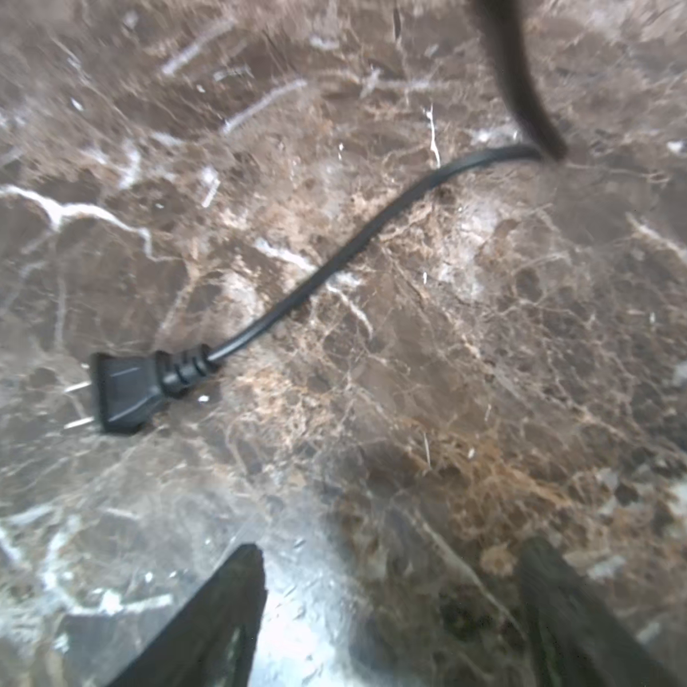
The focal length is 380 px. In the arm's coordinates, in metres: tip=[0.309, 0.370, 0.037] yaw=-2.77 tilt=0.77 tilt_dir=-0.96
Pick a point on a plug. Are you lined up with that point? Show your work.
Plug: pixel (128, 393)
Spot straight below the gripper: (409, 543)
Gap right in the image ≈ -0.101 m
Gap up in the image ≈ 0.044 m
Image right, in the arm's axes = (cos(yaw), sin(yaw)) = (cos(-2.77), sin(-2.77)) = (-0.932, -0.363)
Image up, in the arm's axes = (-sin(yaw), cos(yaw)) = (0.363, -0.932)
Move = gap right × image right + gap up × image up = -0.101 × (-0.932, -0.363) + 0.044 × (0.363, -0.932) = (0.110, -0.004) m
Goal = tip + move = (0.309, 0.370) + (0.110, -0.004) = (0.419, 0.366) m
Length of the move = √(0.110² + (-0.004)²) = 0.110 m
Lined up (within 0.02 m)? 0.110 ≥ 0.02, so no
